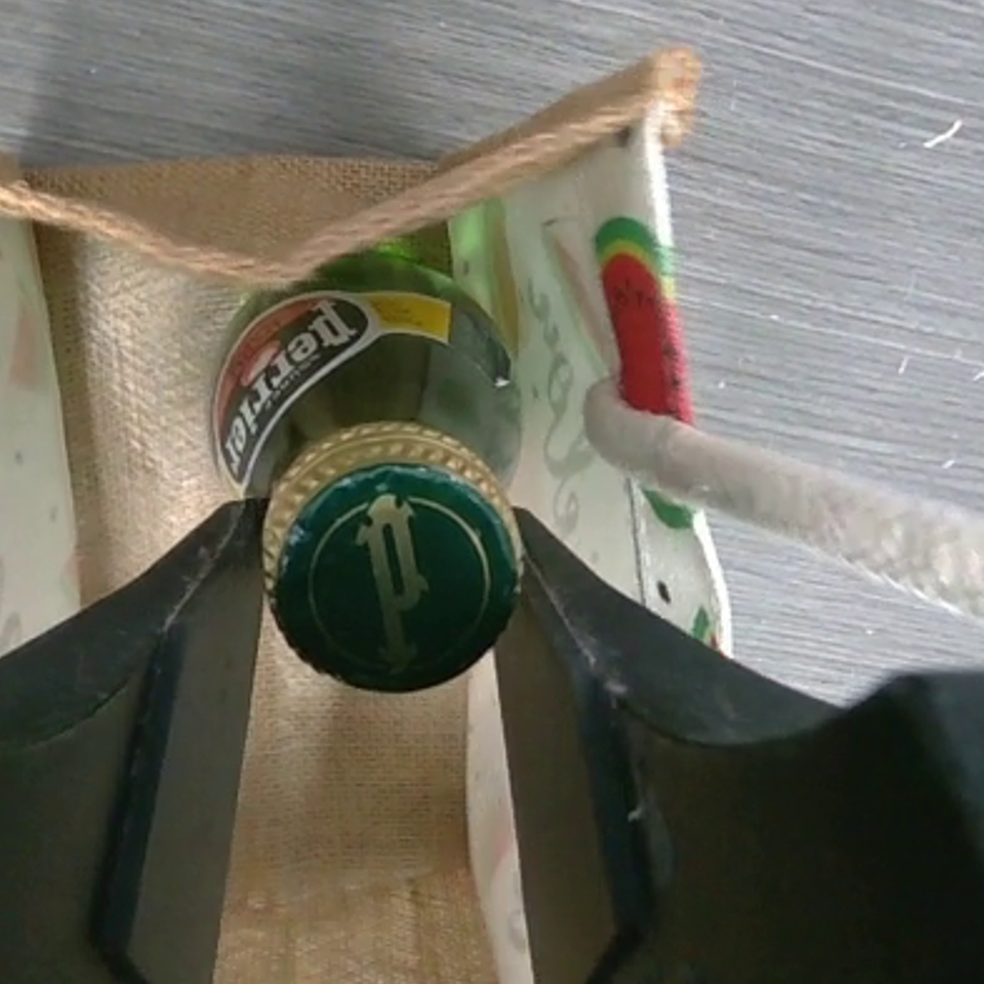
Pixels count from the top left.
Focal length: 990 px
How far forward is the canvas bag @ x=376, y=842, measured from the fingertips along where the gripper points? 0.3 in
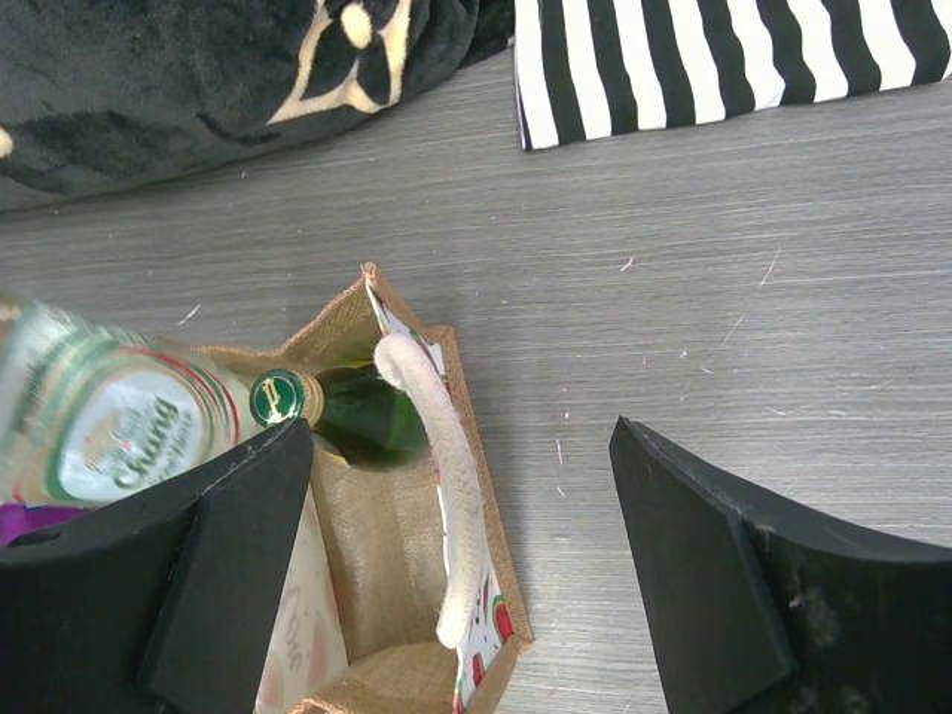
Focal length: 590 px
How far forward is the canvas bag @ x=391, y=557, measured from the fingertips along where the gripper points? 2.9 in
